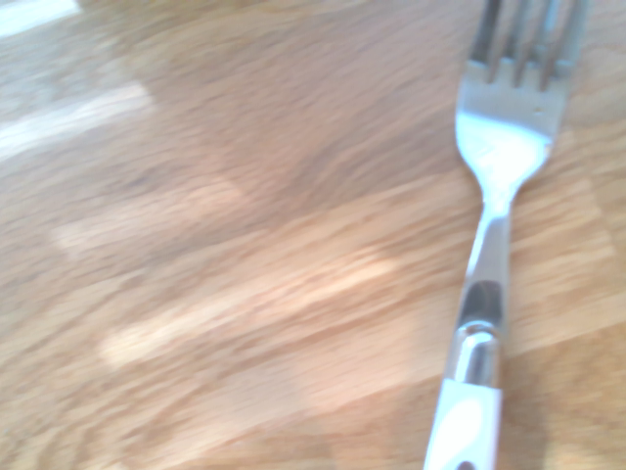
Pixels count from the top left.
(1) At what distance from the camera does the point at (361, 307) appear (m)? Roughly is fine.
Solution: 0.15 meters
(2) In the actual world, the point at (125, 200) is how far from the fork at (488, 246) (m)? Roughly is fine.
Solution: 0.09 meters
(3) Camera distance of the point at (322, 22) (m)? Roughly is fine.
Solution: 0.16 meters
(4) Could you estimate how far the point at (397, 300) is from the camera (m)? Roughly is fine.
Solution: 0.15 meters
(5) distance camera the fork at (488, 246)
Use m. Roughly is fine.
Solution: 0.15 meters
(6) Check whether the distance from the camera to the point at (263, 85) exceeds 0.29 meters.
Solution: no
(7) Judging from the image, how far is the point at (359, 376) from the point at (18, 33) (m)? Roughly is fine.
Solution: 0.12 meters
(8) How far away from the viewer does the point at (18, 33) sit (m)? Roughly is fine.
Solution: 0.16 meters
